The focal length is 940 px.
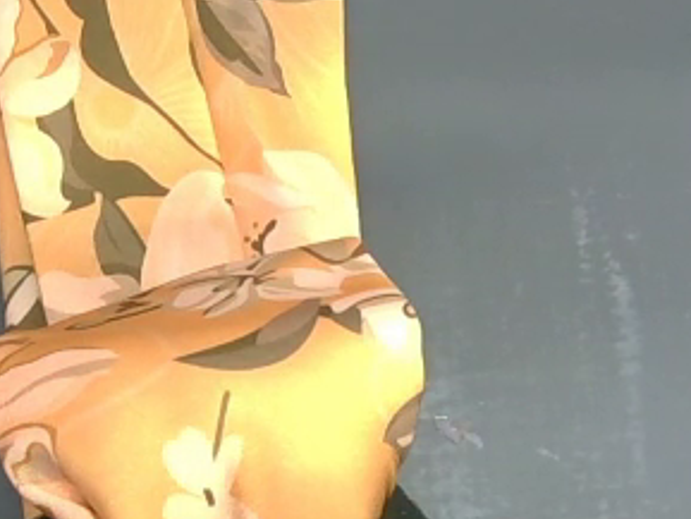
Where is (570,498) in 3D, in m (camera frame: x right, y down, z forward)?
(0.036, 0.038, 0.151)

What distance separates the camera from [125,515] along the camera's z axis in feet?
0.318

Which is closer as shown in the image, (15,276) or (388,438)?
(388,438)

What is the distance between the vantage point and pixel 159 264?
0.146m

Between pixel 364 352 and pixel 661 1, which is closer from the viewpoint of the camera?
pixel 364 352

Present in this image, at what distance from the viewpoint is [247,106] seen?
0.155 meters

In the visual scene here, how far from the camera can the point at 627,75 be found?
170 millimetres

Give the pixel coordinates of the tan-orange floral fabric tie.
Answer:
(225, 417)

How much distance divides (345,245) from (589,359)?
0.048 meters

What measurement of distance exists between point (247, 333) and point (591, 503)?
2.81 inches

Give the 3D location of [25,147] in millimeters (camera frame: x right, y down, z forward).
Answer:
(-52, -18, 148)

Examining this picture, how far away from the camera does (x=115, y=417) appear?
3.95 inches

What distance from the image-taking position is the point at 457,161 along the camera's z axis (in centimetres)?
16.3

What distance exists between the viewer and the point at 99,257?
14.5 centimetres

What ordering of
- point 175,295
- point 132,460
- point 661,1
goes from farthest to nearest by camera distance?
point 661,1 → point 175,295 → point 132,460

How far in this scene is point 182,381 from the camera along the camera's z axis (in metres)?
0.104

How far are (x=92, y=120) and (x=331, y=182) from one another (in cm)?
4.0

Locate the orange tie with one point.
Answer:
(178, 130)

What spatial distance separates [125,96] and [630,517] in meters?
0.105
